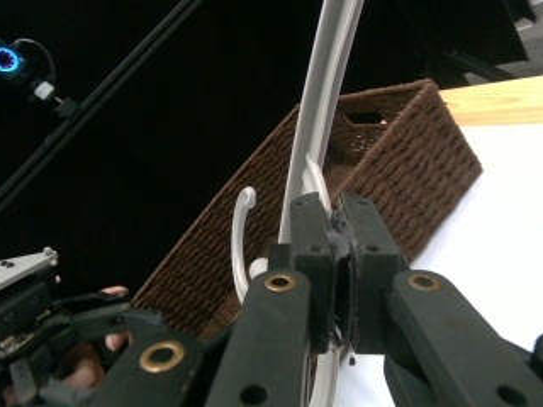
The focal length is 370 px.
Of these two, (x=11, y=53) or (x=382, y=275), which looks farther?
(x=11, y=53)

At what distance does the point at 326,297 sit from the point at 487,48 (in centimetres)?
138.9

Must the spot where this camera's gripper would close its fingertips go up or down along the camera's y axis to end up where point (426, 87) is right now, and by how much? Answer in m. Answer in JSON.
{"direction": "up", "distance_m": 0.110}

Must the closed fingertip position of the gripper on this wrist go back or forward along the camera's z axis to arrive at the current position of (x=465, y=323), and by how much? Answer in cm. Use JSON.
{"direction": "back", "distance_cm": 5.1}

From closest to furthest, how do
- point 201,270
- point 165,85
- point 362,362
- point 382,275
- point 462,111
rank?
point 382,275 → point 362,362 → point 462,111 → point 201,270 → point 165,85

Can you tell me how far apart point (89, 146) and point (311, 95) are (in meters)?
1.066

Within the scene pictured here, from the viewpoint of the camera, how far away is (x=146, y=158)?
3.724ft

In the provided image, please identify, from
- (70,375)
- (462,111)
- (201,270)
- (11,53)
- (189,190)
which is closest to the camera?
(70,375)

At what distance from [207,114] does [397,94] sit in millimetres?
890

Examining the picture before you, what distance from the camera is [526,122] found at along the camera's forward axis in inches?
14.07

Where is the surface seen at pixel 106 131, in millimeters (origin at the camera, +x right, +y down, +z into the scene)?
(-467, -205, 1080)

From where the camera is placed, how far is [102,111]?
1065mm

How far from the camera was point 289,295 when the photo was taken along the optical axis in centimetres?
7.1

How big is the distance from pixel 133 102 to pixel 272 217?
730 mm

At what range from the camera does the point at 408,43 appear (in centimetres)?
136.0

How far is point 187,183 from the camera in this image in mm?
1198

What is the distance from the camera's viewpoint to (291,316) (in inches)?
2.58

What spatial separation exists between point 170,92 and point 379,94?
87.0cm

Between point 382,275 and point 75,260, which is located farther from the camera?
point 75,260

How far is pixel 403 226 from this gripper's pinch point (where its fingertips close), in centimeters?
24.7

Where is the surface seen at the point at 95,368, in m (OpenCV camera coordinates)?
(-0.139, 0.132, 0.304)

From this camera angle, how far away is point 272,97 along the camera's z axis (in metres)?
1.238

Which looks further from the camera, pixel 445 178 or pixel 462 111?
pixel 462 111

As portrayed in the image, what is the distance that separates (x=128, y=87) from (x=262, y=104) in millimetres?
407

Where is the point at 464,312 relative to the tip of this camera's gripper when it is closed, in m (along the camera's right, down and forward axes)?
(0.017, 0.013, -0.048)

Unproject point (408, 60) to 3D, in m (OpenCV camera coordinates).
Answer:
(0.540, -0.567, 1.416)

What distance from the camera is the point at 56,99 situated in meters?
1.011
